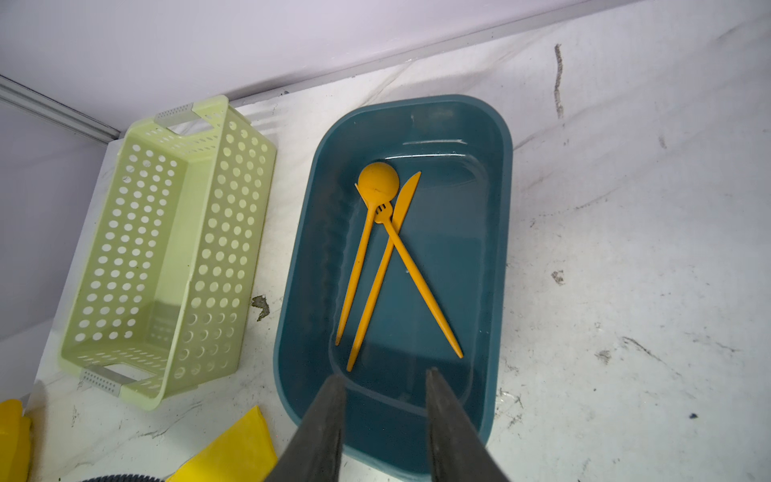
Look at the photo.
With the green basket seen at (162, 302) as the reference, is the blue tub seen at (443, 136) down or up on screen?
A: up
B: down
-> A
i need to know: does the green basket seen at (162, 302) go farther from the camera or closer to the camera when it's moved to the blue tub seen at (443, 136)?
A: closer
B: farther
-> A
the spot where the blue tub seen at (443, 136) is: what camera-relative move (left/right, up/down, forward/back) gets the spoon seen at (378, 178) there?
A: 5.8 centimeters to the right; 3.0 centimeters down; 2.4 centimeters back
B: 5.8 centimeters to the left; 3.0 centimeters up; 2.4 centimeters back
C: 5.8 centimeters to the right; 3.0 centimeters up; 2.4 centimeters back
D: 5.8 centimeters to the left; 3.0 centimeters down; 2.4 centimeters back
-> C
